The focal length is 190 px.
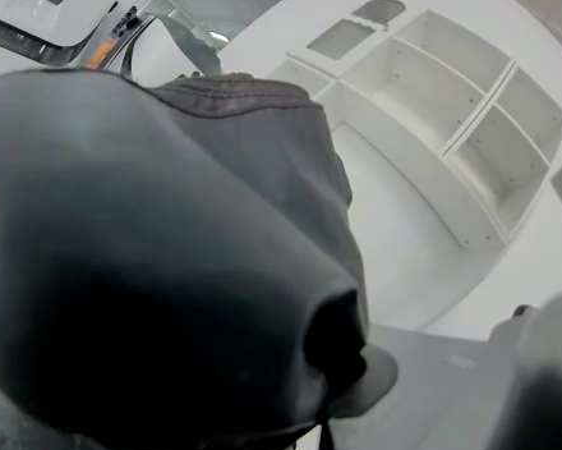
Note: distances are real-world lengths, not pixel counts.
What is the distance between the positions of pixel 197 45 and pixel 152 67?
246mm

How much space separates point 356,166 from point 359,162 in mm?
20

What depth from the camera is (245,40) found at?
1128 mm

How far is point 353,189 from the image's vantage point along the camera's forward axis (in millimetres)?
761

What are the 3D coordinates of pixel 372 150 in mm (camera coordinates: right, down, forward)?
(380, -296, 755)

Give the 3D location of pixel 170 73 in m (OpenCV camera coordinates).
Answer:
(-0.488, -0.736, 0.670)

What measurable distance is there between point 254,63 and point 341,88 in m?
0.822

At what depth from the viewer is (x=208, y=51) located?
2.371ft

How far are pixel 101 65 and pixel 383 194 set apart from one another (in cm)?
163.2

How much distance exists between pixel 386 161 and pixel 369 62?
1.243 feet

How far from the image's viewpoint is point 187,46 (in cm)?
63.0

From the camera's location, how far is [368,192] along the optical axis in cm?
74.2

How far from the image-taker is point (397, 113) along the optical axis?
2.398ft

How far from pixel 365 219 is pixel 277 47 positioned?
118.9 cm

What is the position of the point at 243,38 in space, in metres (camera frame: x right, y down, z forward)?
(-0.210, -1.466, 1.139)

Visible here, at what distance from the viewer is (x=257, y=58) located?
1.045 meters

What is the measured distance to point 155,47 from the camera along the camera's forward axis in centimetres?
56.2

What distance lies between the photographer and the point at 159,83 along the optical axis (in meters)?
0.671
